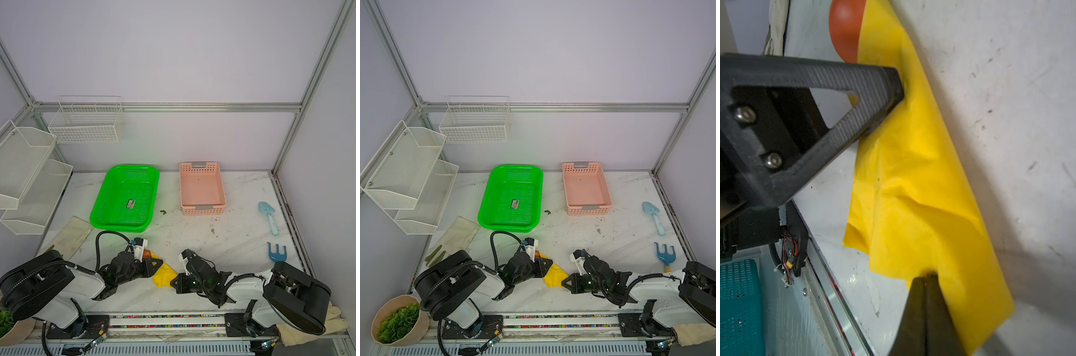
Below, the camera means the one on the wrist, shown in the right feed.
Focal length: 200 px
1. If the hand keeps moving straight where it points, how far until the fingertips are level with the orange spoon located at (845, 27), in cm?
8.4 centimetres
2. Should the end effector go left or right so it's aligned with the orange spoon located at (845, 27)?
Left
